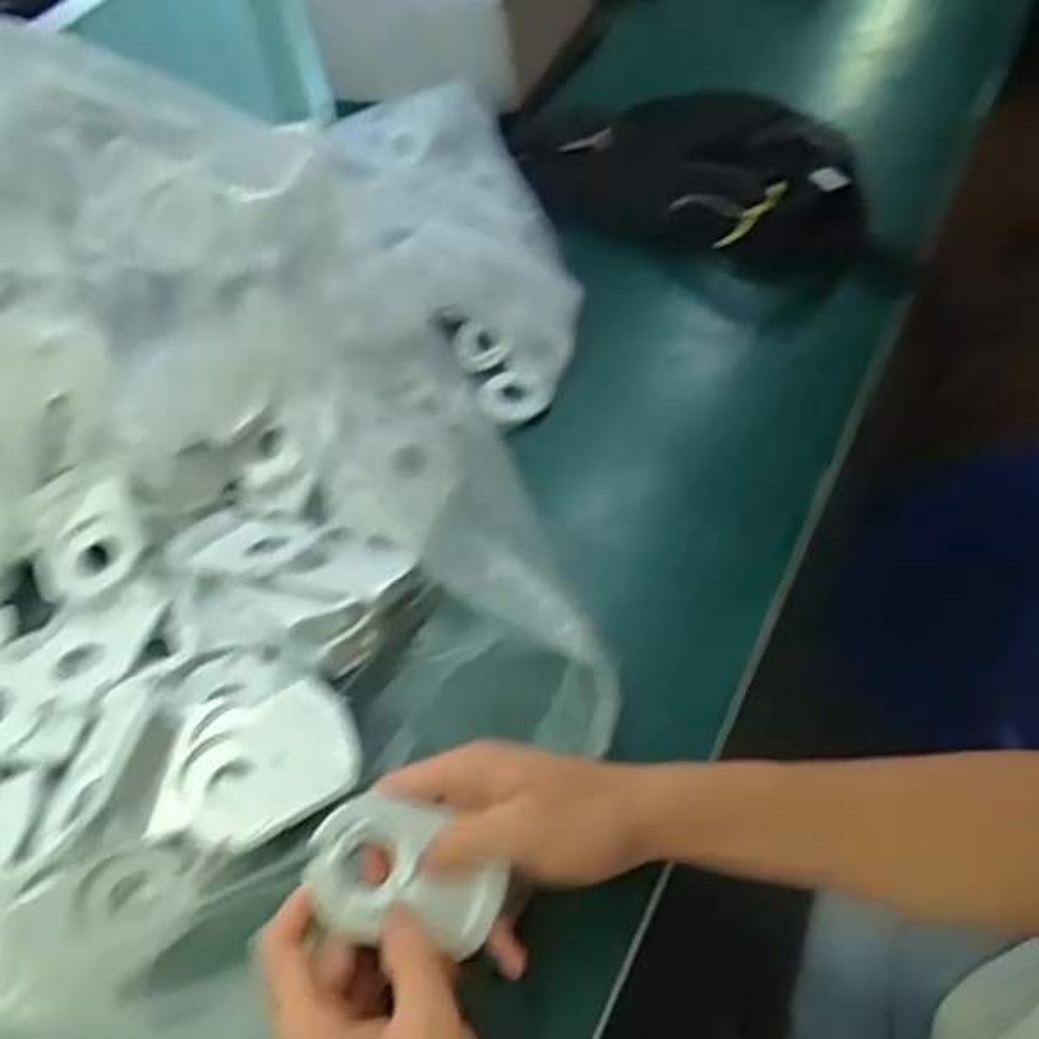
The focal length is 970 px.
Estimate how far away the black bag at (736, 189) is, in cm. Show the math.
Edges: (506, 137), (917, 267)
Actual size ≈ 32.3 cm
Size in pixels = √((917 − 506)² + (267 − 137)²) = 431 px
Distance from the camera = focal length × actual size / size in pixels = 970 × 32.3 / 431 = 72.7 cm
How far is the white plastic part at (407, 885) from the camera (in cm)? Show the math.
Edges: (307, 845), (508, 895)
Actual size ≈ 8.7 cm
Size in pixels = √((508 − 307)² + (895 − 845)²) = 207 px
Distance from the camera = focal length × actual size / size in pixels = 970 × 8.7 / 207 = 40.8 cm
